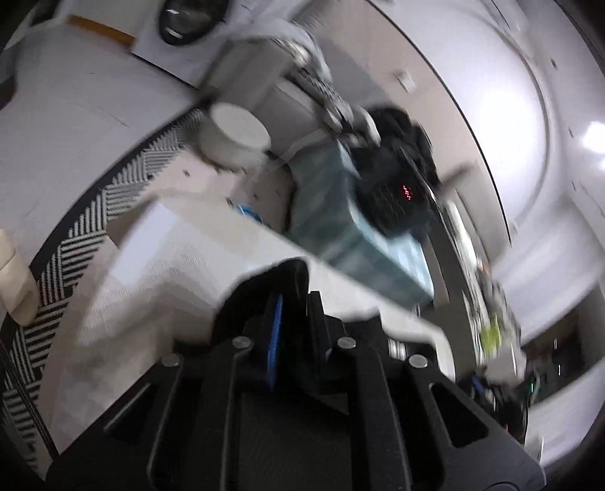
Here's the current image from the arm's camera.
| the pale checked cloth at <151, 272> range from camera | 13 cm |
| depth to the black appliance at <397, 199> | 68 cm |
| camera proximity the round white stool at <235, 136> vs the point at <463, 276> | the round white stool at <235, 136> |
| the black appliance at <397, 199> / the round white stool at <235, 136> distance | 65 cm |
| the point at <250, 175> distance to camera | 110 cm |
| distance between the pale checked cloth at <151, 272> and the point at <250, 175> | 103 cm |
